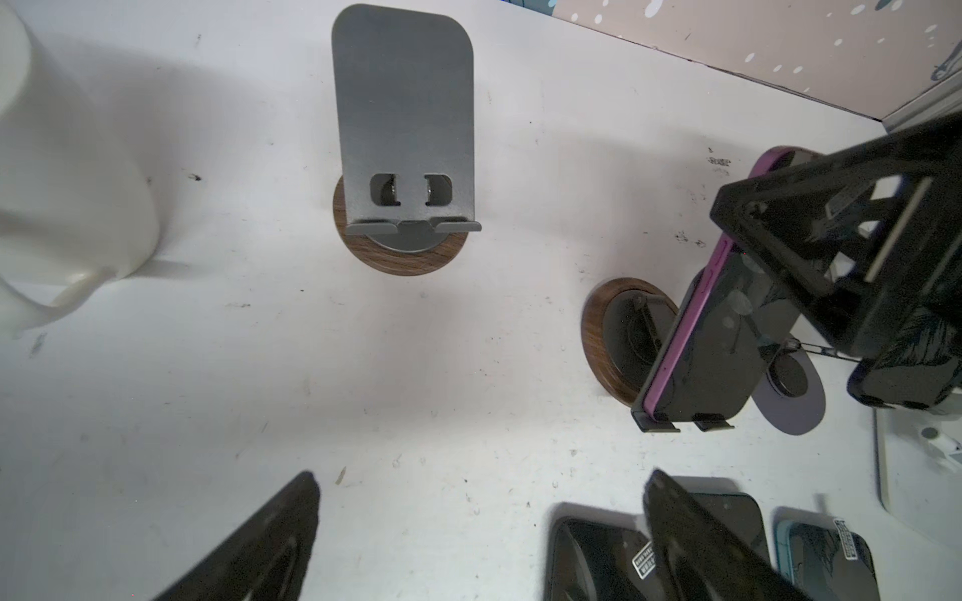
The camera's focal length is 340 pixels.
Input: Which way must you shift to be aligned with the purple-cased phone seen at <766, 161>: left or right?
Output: right
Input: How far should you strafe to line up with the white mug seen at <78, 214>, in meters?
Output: left 0.158
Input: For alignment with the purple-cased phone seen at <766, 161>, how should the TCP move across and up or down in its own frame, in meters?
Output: right 0.128 and up 0.070
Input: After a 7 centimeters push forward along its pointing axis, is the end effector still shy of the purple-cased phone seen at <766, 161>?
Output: yep
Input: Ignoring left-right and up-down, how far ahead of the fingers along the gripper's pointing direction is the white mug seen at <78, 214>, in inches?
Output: 2.9
